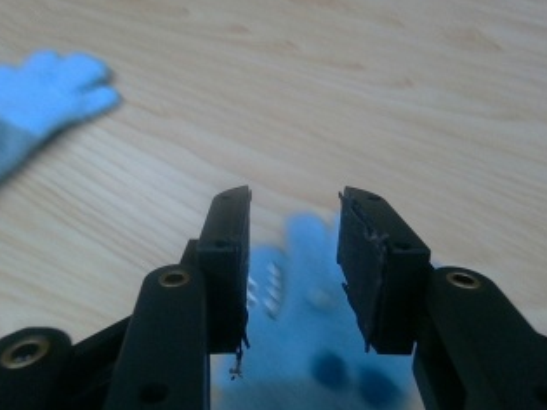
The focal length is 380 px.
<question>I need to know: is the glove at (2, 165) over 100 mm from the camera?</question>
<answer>yes</answer>
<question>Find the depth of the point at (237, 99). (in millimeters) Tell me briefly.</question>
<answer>Roughly 230 mm from the viewpoint.</answer>
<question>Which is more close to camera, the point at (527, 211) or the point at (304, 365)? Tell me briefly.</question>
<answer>the point at (304, 365)</answer>
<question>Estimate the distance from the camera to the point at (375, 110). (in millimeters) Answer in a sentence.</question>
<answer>That's 229 mm.</answer>
